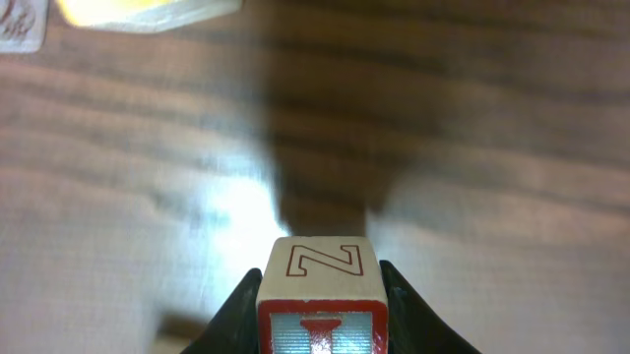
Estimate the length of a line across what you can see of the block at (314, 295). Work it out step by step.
Actual size ≈ 2.9 cm
Edges: (258, 295), (385, 295)
Size in pixels = 385 - 258 = 127 px
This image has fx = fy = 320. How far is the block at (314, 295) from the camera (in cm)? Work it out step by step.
Distance = focal length * actual size / size in pixels = 320 * 2.9 / 127 = 7.3 cm
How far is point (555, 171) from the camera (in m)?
0.102
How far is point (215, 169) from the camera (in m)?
0.106
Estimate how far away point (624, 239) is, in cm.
11.0
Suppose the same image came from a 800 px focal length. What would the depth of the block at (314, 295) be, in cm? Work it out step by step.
Distance = focal length * actual size / size in pixels = 800 * 2.9 / 127 = 18.3 cm
